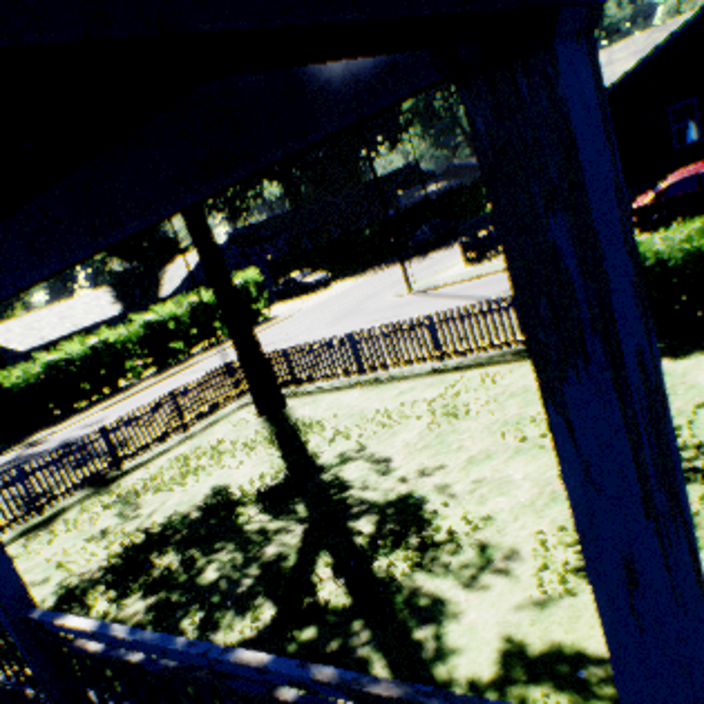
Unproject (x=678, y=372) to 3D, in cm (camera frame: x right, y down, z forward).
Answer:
(519, 41, 1182)

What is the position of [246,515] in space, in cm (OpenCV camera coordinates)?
(-183, 286, 1203)

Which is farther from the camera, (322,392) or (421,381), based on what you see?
(322,392)

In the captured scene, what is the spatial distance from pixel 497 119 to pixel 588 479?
3.06 ft

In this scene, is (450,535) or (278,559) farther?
(278,559)

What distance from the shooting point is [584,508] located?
197 centimetres

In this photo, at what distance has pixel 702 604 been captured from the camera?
6.72ft

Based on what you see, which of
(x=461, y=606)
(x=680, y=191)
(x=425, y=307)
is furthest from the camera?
(x=425, y=307)

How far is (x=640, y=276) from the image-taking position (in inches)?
75.7

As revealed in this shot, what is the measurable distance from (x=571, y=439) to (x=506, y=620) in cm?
535

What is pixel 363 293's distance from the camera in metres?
40.4

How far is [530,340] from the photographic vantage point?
191 centimetres

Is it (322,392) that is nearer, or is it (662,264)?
(662,264)

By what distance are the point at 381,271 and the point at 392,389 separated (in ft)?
109

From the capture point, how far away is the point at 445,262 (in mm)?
40487

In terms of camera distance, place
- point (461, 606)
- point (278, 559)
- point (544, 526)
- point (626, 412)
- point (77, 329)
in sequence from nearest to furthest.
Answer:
point (626, 412)
point (461, 606)
point (544, 526)
point (278, 559)
point (77, 329)

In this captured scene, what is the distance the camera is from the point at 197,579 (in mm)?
9997

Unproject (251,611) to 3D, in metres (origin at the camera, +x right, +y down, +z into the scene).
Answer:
(-1.25, 3.23, 8.42)

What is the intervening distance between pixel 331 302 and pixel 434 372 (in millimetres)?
24865

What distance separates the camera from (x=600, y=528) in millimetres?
1961

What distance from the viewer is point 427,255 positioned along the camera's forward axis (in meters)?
48.7

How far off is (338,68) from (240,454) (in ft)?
47.9

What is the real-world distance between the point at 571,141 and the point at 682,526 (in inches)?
42.2
